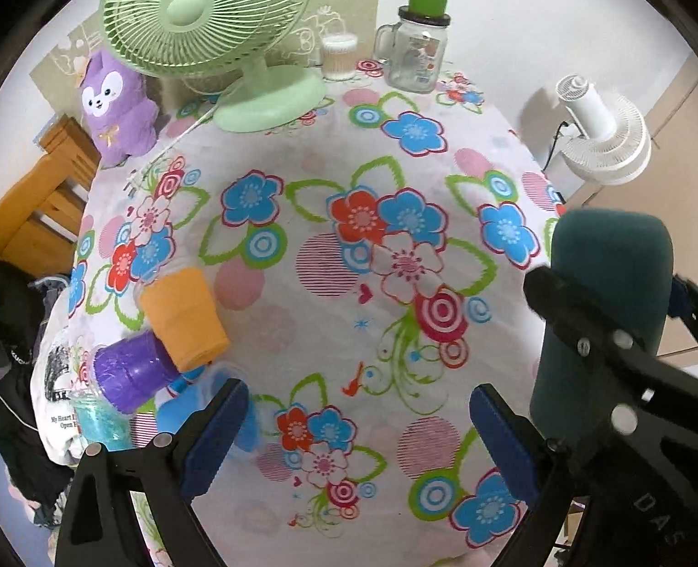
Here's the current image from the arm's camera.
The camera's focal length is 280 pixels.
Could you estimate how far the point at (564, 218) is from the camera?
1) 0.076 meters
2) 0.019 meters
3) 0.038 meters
1)
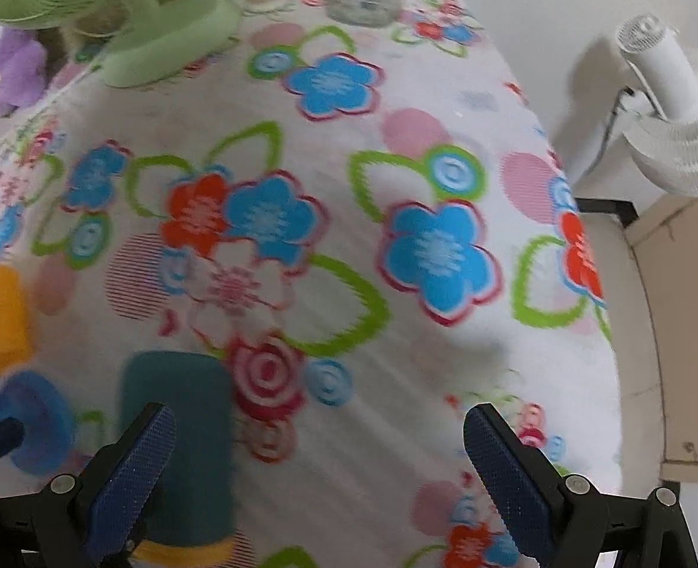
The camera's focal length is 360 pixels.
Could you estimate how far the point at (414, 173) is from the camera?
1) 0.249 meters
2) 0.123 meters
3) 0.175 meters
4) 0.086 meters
1)
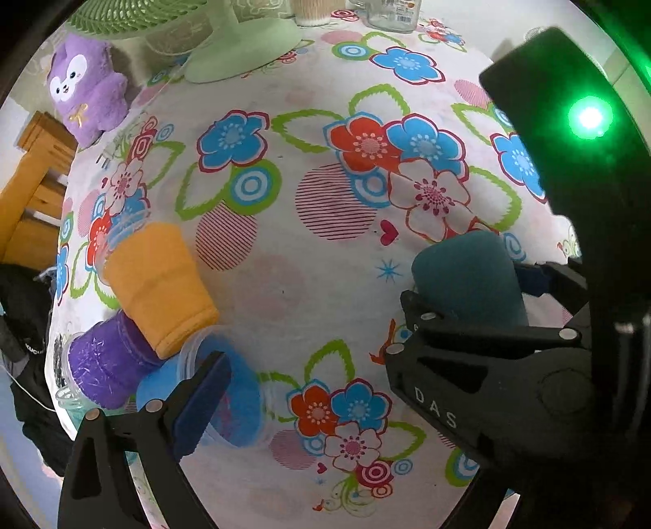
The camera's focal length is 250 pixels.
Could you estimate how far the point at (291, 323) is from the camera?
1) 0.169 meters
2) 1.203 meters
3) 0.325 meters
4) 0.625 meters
1)
